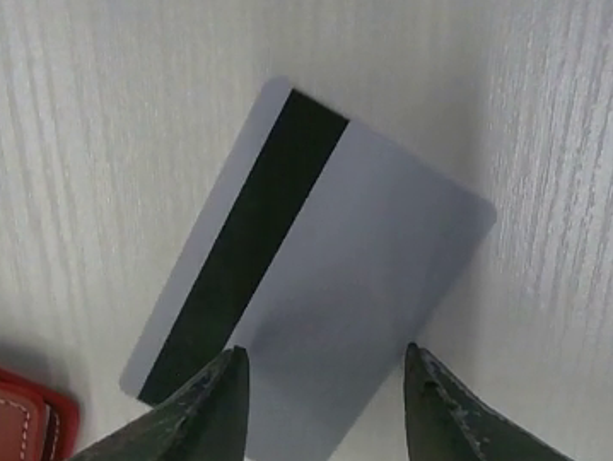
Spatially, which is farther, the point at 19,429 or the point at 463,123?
the point at 19,429

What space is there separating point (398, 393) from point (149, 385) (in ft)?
0.20

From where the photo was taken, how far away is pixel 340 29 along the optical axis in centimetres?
12.8

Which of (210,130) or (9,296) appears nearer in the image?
(210,130)

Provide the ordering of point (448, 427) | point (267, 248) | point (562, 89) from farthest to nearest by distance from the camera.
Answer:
1. point (267, 248)
2. point (562, 89)
3. point (448, 427)

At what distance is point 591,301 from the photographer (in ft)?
0.45

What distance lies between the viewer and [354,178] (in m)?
0.14

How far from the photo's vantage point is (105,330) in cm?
15.9

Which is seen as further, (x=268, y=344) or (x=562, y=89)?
(x=268, y=344)

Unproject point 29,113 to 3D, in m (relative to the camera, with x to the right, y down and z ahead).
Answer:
(-0.058, -0.024, 0.144)

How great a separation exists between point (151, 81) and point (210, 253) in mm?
38

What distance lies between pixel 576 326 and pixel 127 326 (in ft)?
0.33

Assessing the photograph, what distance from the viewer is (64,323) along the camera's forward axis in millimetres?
161

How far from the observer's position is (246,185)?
5.57 inches

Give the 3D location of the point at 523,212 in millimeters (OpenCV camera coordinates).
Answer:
(44, -4, 133)

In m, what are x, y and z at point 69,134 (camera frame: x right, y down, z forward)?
(-0.050, -0.020, 0.144)

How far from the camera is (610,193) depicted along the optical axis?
0.423 ft

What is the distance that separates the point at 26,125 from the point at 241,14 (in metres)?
0.05

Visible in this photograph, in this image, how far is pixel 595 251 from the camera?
0.437 feet

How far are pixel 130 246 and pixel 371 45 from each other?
0.07 meters

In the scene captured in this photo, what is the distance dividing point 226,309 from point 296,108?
4.8cm

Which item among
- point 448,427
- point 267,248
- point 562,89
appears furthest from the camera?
point 267,248

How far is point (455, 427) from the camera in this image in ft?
0.31
